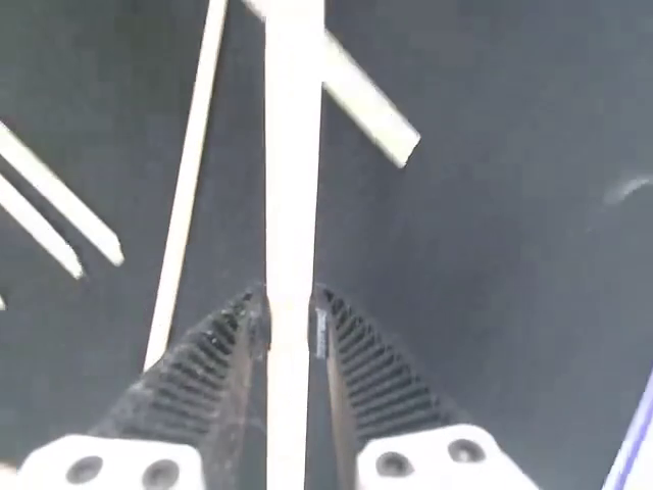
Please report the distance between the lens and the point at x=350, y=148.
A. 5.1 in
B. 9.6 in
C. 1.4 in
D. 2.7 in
B
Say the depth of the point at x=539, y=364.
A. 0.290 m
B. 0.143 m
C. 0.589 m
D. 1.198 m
A
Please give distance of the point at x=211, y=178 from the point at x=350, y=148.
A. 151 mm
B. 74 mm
B
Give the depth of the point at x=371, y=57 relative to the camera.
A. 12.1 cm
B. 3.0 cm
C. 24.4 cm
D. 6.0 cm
C
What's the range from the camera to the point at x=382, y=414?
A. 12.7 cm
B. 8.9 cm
B
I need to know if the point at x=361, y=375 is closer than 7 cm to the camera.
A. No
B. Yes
A
